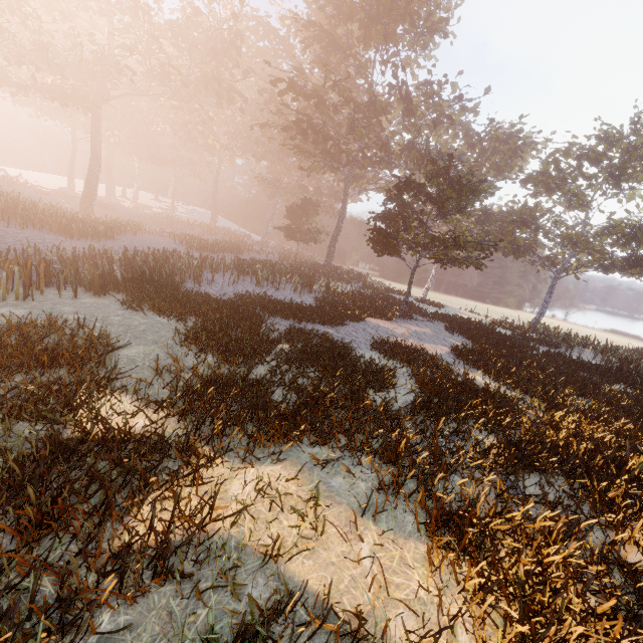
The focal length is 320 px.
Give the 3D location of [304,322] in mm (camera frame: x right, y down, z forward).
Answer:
(-704, 21, 13656)

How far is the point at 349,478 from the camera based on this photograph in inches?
198

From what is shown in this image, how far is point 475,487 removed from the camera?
5.11 metres

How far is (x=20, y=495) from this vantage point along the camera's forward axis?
351 cm

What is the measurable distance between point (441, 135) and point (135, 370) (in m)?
33.4

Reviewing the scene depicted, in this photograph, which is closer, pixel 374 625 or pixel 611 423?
pixel 374 625

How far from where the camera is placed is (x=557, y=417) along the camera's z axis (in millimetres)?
8906

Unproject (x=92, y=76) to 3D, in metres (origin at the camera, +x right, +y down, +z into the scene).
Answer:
(-19.83, -21.22, 27.89)

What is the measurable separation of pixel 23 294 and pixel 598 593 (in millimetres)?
14019

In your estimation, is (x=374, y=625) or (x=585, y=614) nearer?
(x=374, y=625)

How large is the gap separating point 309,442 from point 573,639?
3.73 metres

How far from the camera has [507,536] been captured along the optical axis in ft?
15.0

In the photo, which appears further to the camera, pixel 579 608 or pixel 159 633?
pixel 579 608

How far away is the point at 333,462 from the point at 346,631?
2.43 metres

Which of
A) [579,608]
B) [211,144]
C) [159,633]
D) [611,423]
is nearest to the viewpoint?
[159,633]

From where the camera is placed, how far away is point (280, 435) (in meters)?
5.46

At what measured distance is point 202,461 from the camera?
15.6 ft

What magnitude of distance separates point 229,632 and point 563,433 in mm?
8352

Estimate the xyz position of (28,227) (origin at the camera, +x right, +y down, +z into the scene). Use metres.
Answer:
(-19.90, -6.38, 21.84)

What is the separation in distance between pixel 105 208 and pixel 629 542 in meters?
57.0

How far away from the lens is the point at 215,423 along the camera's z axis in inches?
203

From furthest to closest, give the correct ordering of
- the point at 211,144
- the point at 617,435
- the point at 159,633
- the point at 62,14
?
1. the point at 211,144
2. the point at 62,14
3. the point at 617,435
4. the point at 159,633

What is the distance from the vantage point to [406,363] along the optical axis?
10945mm
